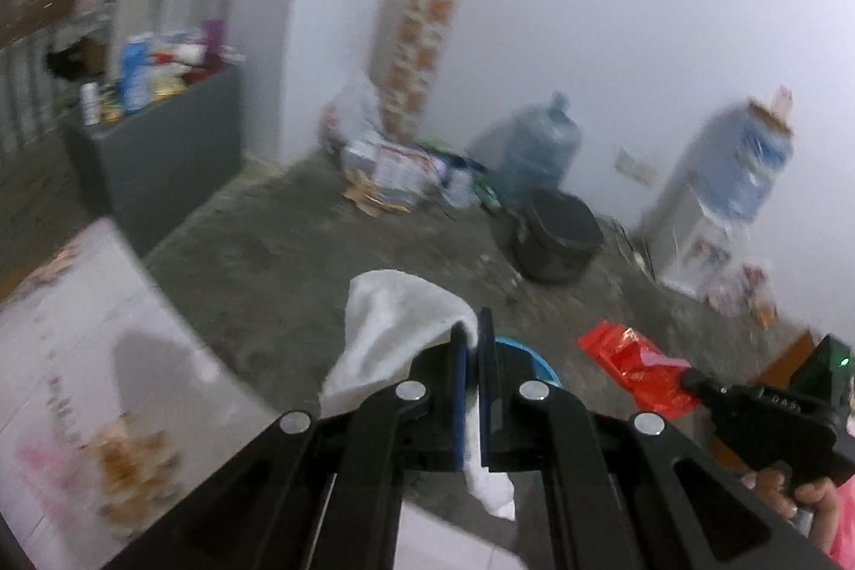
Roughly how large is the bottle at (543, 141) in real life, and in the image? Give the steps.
Physical span ≈ 46.7 cm
Endpoints: (511, 210), (564, 97)
Apparent span = √((564 − 511)² + (210 − 97)²) = 125 px
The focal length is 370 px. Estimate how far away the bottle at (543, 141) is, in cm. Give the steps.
Distance from the camera = focal length × physical span ÷ apparent span = 370 × 46.7 ÷ 125 = 138.2 cm
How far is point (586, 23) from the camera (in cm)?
118.2
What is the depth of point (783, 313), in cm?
147.0
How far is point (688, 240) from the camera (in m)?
1.245
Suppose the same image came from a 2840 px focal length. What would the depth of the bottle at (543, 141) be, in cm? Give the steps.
Distance from the camera = focal length × physical span ÷ apparent span = 2840 × 46.7 ÷ 125 = 1061.0 cm
